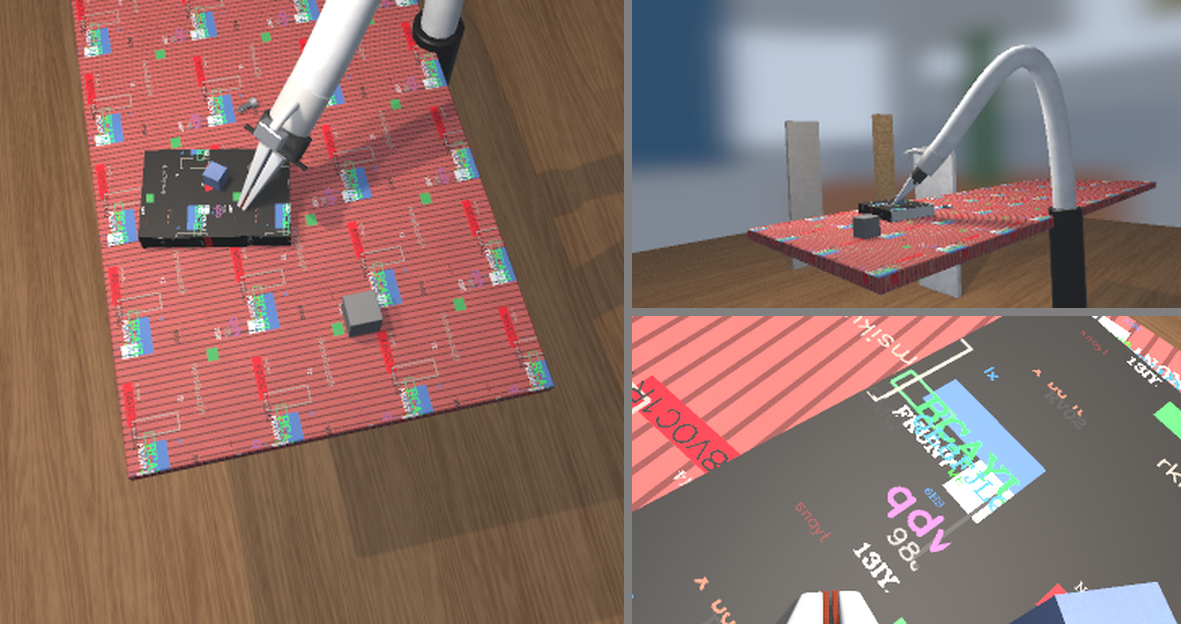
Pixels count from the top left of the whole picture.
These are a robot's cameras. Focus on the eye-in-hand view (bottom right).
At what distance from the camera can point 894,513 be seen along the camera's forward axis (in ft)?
0.523

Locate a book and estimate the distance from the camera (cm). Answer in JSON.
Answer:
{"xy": [929, 541], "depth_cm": 15.8}

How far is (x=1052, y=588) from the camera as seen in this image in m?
0.162

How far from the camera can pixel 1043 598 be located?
160 millimetres

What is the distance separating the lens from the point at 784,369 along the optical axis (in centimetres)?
21.5

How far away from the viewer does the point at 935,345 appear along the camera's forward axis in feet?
0.801

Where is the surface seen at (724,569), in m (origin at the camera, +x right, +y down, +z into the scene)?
(-0.045, 0.025, 0.138)

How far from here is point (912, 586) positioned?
0.493 ft

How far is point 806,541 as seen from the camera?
0.148 meters

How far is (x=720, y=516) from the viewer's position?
5.67 inches
